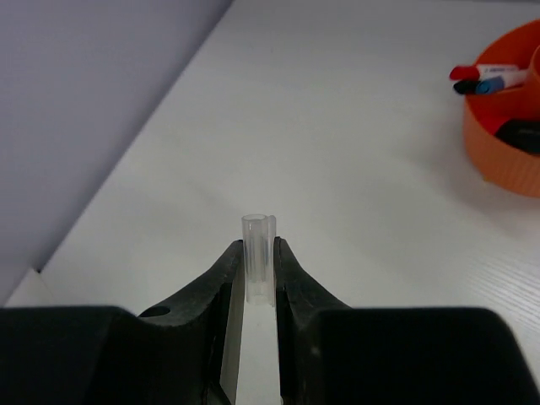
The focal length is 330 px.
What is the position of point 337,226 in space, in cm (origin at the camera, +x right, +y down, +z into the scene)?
(7.7, 2.6, 39.5)

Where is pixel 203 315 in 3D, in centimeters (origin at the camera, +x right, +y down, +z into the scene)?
(-1.4, 2.3, 7.1)

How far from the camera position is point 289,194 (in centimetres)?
44.1

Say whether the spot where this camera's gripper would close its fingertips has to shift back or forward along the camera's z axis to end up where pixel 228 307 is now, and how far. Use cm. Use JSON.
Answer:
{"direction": "back", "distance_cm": 6.4}

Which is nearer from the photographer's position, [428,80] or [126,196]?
[428,80]

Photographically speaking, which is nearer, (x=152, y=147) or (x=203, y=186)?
(x=203, y=186)

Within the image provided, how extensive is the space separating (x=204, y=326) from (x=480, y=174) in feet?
1.224

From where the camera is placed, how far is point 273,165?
1.544ft

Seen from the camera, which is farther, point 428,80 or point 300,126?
point 300,126

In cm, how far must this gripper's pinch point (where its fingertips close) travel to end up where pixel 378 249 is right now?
24.9

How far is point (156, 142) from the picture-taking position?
609 mm

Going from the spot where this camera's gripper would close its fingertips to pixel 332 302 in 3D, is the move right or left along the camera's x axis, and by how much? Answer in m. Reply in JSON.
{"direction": "right", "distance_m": 0.020}

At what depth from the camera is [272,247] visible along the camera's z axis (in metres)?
0.146

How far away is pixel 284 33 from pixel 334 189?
0.326m

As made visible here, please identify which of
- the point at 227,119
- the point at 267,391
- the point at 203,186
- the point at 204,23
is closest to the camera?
the point at 267,391

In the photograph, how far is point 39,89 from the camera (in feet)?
1.724

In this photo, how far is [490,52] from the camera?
30.1 cm

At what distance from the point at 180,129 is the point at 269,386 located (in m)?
0.437

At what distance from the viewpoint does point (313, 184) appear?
1.415 ft

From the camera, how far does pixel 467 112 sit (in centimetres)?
29.7

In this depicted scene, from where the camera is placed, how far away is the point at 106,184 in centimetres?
62.6

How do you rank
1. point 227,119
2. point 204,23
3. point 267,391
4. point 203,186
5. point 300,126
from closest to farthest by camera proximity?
1. point 267,391
2. point 300,126
3. point 203,186
4. point 227,119
5. point 204,23

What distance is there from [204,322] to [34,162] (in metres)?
0.639

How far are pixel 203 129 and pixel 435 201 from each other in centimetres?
37.9

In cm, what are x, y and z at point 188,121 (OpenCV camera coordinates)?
(-14.7, -14.7, 59.1)

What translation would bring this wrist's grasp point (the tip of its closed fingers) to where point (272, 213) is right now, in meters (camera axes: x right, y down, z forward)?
(0.007, -0.008, 0.292)

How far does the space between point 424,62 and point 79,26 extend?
52.7 centimetres
